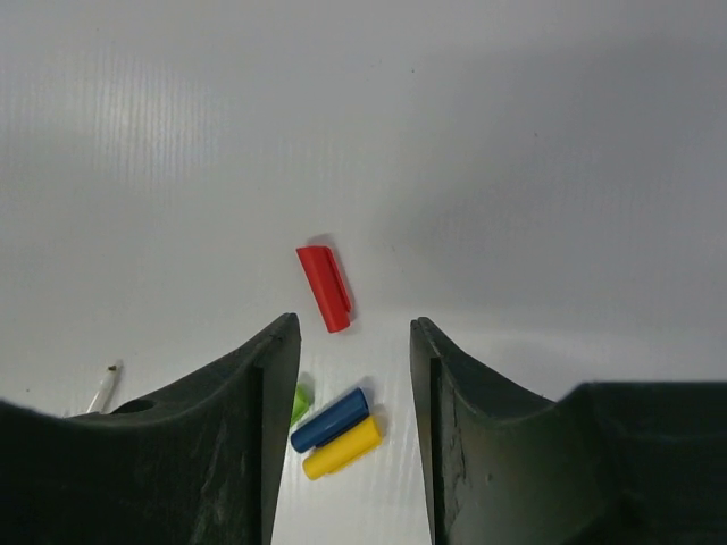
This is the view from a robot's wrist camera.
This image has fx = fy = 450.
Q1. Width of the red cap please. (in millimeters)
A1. 14

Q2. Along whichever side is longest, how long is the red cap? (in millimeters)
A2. 40

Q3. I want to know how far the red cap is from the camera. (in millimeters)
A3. 201

